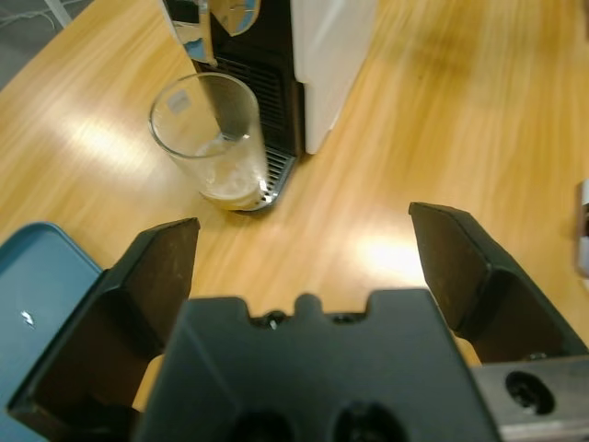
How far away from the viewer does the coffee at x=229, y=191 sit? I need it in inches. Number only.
9
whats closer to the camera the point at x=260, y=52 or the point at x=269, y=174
point at x=260, y=52
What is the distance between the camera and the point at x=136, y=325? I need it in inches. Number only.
3
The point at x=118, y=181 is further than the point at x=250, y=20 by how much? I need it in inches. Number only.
5
